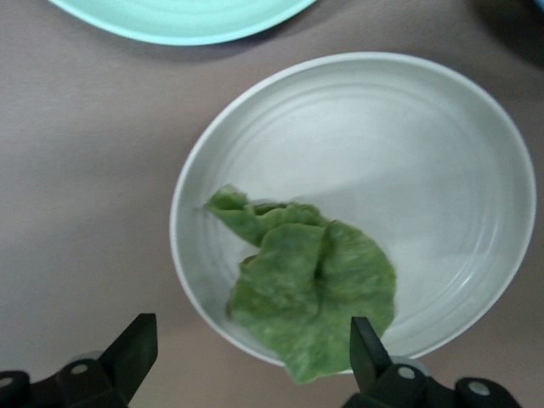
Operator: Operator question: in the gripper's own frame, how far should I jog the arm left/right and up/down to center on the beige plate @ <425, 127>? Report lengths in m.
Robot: right: 0.090 m, up: 0.103 m
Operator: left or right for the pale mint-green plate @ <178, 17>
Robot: left
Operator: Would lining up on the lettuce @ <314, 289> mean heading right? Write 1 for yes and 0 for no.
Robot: 1
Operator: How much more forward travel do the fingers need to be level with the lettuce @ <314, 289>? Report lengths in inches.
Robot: 1.5 in
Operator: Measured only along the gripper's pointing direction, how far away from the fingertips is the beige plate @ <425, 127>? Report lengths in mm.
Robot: 19 mm
